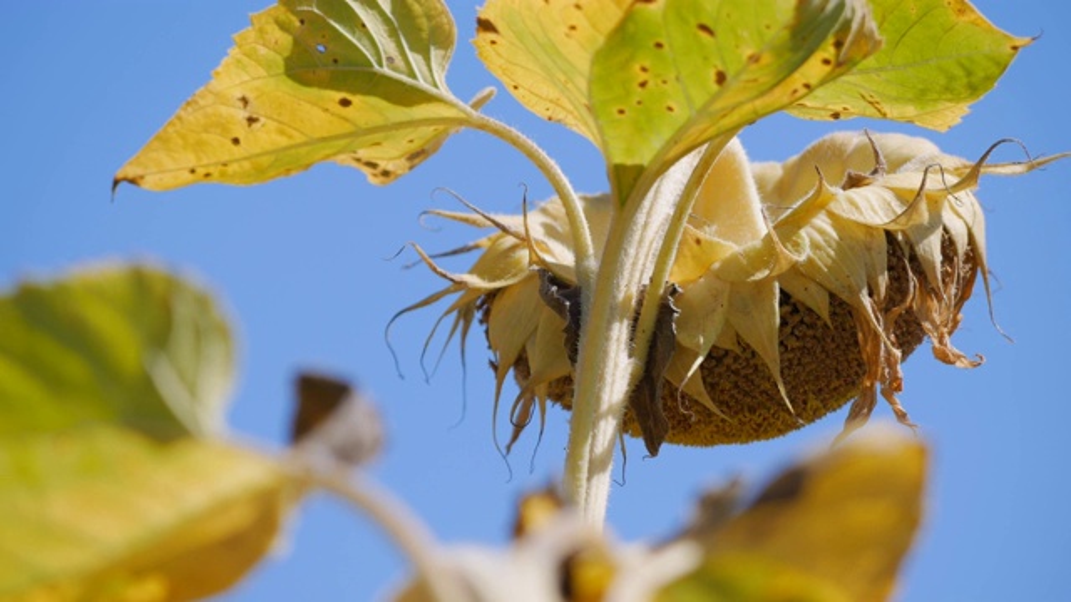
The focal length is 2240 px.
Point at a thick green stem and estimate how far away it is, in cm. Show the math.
Location: (616, 323)
Opposite edges: (573, 497), (710, 142)
Apparent size = √((710 − 573)² + (497 − 142)²) = 381 px
Real size ≈ 12.4 cm
Depth = focal length × real size / apparent size = 2240 × 12.4 / 381 = 72.9 cm
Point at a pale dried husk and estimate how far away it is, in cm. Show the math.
Location: (760, 288)
Opposite edges: (409, 308), (1056, 158)
Apparent size = √((1056 − 409)² + (308 − 158)²) = 664 px
Real size ≈ 26.0 cm
Depth = focal length × real size / apparent size = 2240 × 26.0 / 664 = 87.7 cm
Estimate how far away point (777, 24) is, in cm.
67.0
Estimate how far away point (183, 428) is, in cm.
45.0
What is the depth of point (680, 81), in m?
0.687
